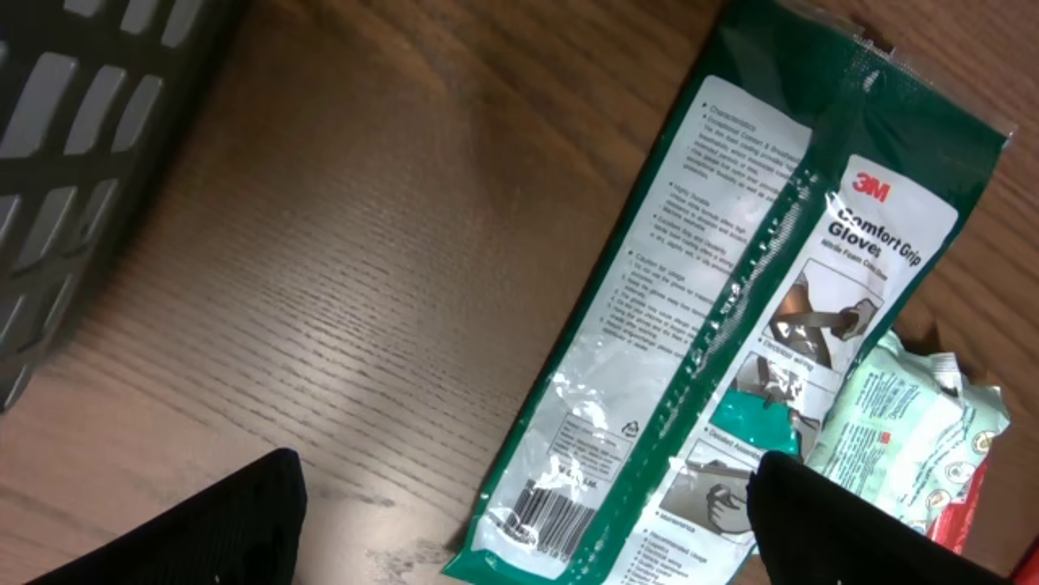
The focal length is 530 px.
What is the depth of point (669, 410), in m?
0.24
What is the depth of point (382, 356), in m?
0.24
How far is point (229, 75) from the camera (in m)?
0.21
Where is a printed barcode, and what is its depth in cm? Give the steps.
Position in the image: (549, 520)
Edge pixels: (514, 505), (580, 536)
Size in the image = sqrt((580 - 514)^2 + (536 - 505)^2) = 73 px
True size: about 3.6 cm
Depth = focal length * true size / size in the image = 530 * 3.6 / 73 = 26.1 cm
